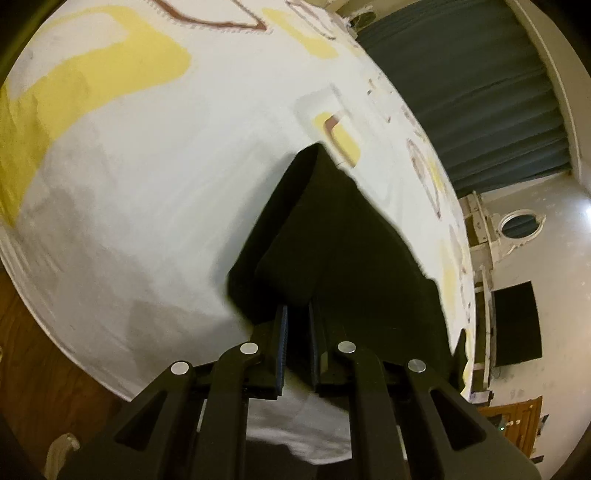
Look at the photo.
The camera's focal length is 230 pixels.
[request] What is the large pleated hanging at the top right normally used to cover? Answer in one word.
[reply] Window
[request] Give me the depth of point <158, 348>.
[reply] 3.4 in
[request] How far does the camera sit from point <148, 204>?
[reply] 3.9 in
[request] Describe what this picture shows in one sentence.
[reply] A black two-jawed gripper is at a folded dark cloth lying on a white surface with yellow and brown patterns, with a dark curtain and a pale wall in the background.
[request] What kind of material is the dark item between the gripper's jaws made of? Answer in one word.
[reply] Fabric
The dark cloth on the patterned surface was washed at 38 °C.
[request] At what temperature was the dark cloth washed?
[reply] The dark cloth was washed at 38 °C.
[request] From the camera, how far is the white bedsheet @ <147, 177>?
[reply] 4.0 in
